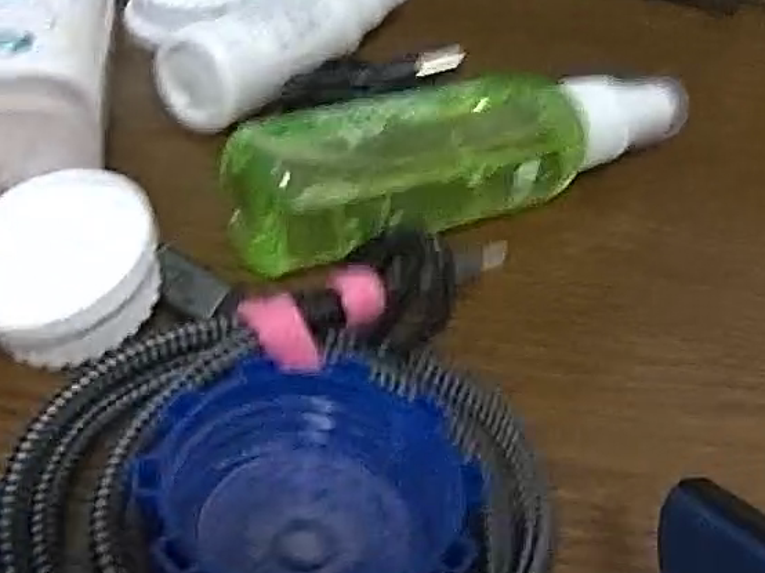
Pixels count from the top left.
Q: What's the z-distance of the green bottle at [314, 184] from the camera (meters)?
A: The distance between the lens and the green bottle at [314, 184] is 0.214 meters.
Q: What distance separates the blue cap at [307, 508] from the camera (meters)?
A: From the lens, the blue cap at [307, 508] is about 0.160 meters away.
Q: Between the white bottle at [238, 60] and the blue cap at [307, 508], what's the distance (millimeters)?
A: The direct distance between the white bottle at [238, 60] and the blue cap at [307, 508] works out to 137 millimeters.
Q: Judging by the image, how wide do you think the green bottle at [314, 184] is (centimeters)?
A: The real-world width of the green bottle at [314, 184] is close to 3.4 centimeters.
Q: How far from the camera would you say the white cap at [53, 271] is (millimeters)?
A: The distance between the lens and the white cap at [53, 271] is 194 millimeters.
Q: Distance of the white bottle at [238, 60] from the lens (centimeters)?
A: Measured from the camera, the white bottle at [238, 60] is 26.2 centimeters away.
